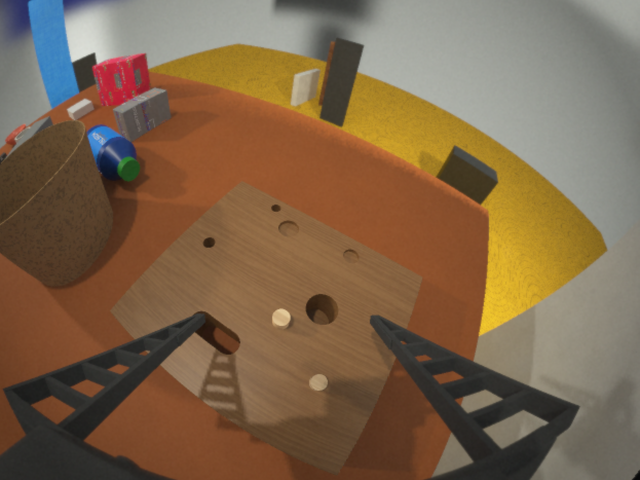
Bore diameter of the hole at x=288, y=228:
2 centimetres
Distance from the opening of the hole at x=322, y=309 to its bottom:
4 centimetres
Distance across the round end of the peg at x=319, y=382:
1 centimetre
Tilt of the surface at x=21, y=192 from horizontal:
84 degrees
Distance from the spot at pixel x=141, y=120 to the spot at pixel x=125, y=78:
19 centimetres
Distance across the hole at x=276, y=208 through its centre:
1 centimetre
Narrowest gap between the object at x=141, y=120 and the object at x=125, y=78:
11 centimetres
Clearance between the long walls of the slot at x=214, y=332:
2 centimetres
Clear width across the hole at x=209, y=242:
1 centimetre
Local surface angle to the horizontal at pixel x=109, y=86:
90 degrees
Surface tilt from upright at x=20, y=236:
5 degrees
